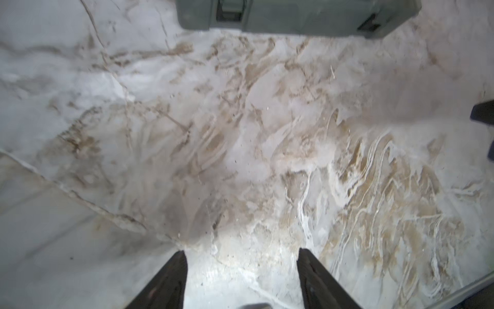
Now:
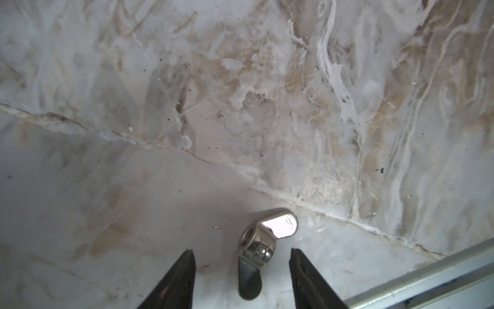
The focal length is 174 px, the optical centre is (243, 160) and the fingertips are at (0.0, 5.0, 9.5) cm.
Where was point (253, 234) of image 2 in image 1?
out of view
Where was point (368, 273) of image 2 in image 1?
out of view
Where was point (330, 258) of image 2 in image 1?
out of view
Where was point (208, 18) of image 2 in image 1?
[243, 176]
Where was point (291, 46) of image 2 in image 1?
[284, 202]
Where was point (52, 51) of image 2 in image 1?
[141, 174]
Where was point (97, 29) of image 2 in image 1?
[176, 168]
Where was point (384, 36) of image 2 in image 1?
[330, 206]
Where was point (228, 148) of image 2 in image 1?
[239, 257]
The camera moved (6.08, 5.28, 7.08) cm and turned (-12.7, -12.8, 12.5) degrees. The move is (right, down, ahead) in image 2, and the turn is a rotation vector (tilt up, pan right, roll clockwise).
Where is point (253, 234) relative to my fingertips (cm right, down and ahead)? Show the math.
Same point in image 1: out of view, so can't triangulate
Estimated depth ≈ 10.4 cm
Right of the camera ≈ 0.6 cm
Down from the camera ≈ 4.1 cm
From the fingertips = (right, down, depth) - fingertips = (0.6, 4.1, 10.4) - (0.0, 5.0, 9.5) = (0.6, -0.9, 0.9) cm
Would closing now pinch that exact spot? maybe
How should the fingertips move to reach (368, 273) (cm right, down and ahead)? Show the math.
Same point in image 1: out of view, so can't triangulate
Estimated depth ≈ 12.1 cm
Right of the camera ≈ 8.8 cm
Down from the camera ≈ 7.4 cm
From the fingertips = (right, down, depth) - fingertips = (8.8, 7.4, 12.1) - (0.0, 5.0, 9.5) = (8.8, 2.4, 2.6) cm
Would closing now pinch that exact spot? no
